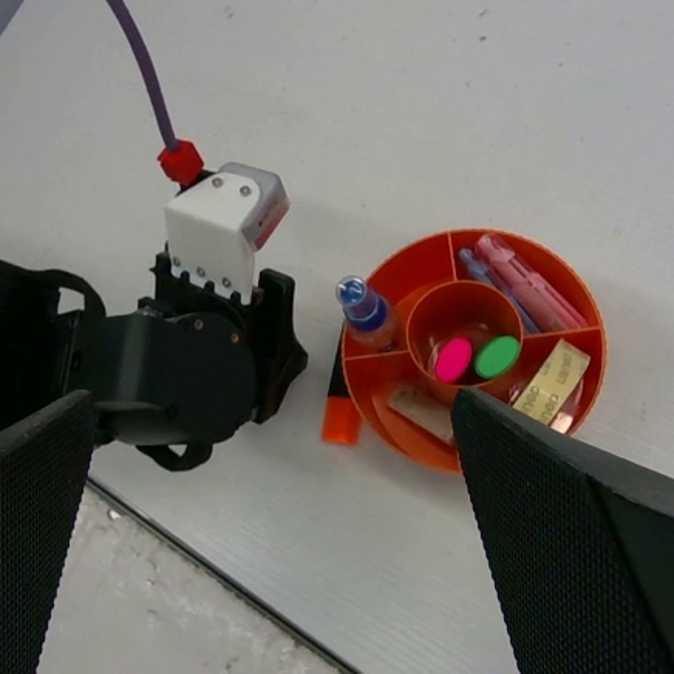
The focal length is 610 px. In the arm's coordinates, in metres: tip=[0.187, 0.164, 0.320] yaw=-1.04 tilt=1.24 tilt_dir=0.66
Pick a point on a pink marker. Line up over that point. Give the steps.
Pink marker: pixel (540, 299)
Where the gripper would land: (430, 476)
Gap right in the picture ≈ 0.081 m
Gap up in the picture ≈ 0.095 m
Picture right, in the arm's axes = (cos(yaw), sin(yaw)) = (cos(-1.04), sin(-1.04)) = (0.506, -0.862)
Picture up, in the arm's axes = (-sin(yaw), cos(yaw)) = (0.862, 0.506)
Move = gap right × picture right + gap up × picture up = 0.081 × (0.506, -0.862) + 0.095 × (0.862, 0.506) = (0.123, -0.022) m
Target = tip + move = (0.187, 0.164) + (0.123, -0.022) = (0.310, 0.142) m
Length of the move = √(0.123² + (-0.022)²) = 0.125 m
Already lined up (within 0.02 m)? 0.125 ≥ 0.02, so no
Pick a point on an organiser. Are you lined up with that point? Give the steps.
Organiser: pixel (458, 296)
Where the gripper would land: (430, 476)
Gap right in the picture ≈ 0.036 m
Gap up in the picture ≈ 0.093 m
Picture right, in the arm's axes = (cos(yaw), sin(yaw)) = (cos(-1.04), sin(-1.04)) = (0.506, -0.862)
Picture up, in the arm's axes = (-sin(yaw), cos(yaw)) = (0.862, 0.506)
Move = gap right × picture right + gap up × picture up = 0.036 × (0.506, -0.862) + 0.093 × (0.862, 0.506) = (0.098, 0.016) m
Target = tip + move = (0.187, 0.164) + (0.098, 0.016) = (0.285, 0.180) m
Length of the move = √(0.098² + 0.016²) = 0.099 m
Lined up (within 0.02 m)? 0.099 ≥ 0.02, so no
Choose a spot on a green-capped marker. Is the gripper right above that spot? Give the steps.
Green-capped marker: pixel (495, 357)
Where the gripper would land: (430, 476)
Gap right in the picture ≈ 0.052 m
Gap up in the picture ≈ 0.049 m
Picture right, in the arm's axes = (cos(yaw), sin(yaw)) = (cos(-1.04), sin(-1.04)) = (0.506, -0.862)
Picture up, in the arm's axes = (-sin(yaw), cos(yaw)) = (0.862, 0.506)
Move = gap right × picture right + gap up × picture up = 0.052 × (0.506, -0.862) + 0.049 × (0.862, 0.506) = (0.069, -0.020) m
Target = tip + move = (0.187, 0.164) + (0.069, -0.020) = (0.256, 0.144) m
Length of the move = √(0.069² + (-0.020)²) = 0.072 m
Lined up (within 0.02 m)? 0.072 ≥ 0.02, so no
